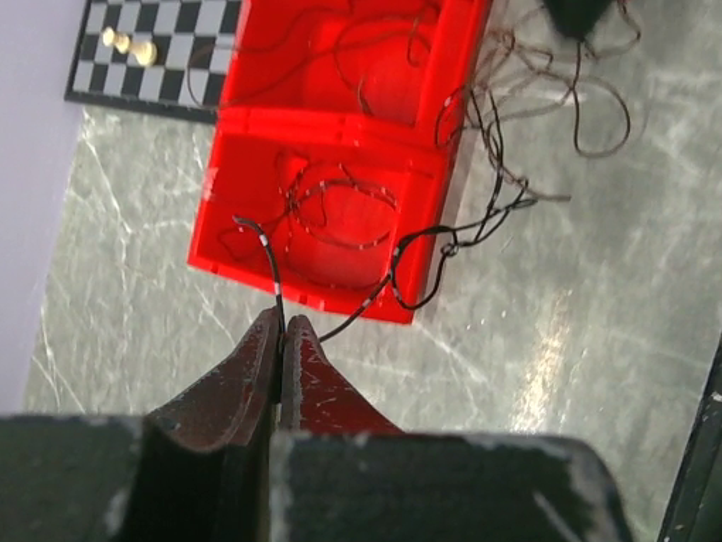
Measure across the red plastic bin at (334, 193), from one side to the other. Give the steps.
Physical span ~ 12.6 cm
Edges: (286, 296), (345, 119)
Apparent span = sqrt((345 - 286)**2 + (296 - 119)**2) = 187 px
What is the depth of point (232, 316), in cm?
52.3
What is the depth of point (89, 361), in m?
0.66
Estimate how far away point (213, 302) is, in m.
0.54
